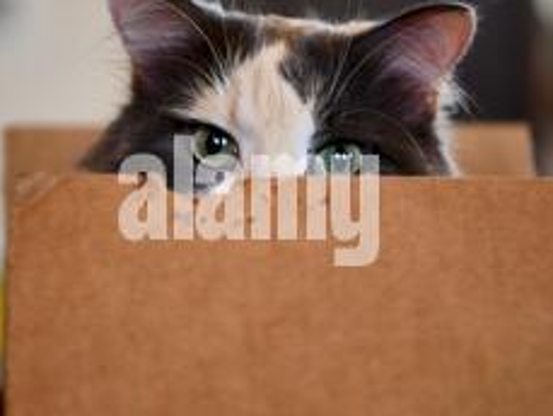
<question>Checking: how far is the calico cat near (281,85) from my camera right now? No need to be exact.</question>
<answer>Around 62 cm</answer>
